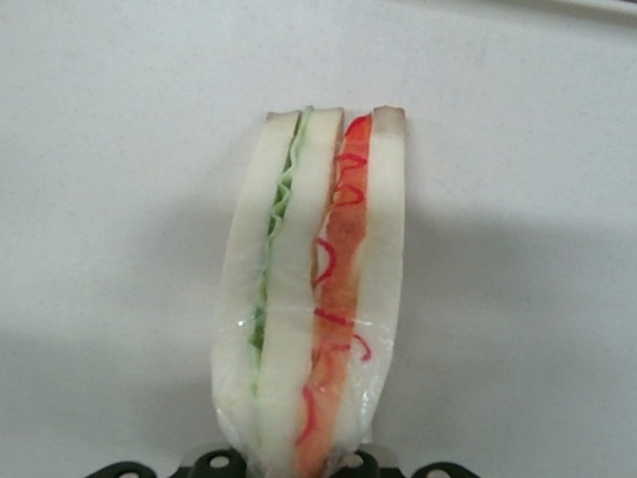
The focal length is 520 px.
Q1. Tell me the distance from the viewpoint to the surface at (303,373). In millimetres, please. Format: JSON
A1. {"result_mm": 119}

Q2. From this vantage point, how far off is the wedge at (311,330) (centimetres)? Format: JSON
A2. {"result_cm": 12.6}

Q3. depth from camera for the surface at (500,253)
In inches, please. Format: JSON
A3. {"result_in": 7.6}

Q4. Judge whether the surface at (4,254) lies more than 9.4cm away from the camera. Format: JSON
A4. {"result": true}

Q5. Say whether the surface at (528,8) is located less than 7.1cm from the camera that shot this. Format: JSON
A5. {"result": false}

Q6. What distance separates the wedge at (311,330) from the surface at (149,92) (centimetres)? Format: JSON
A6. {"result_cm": 11.1}

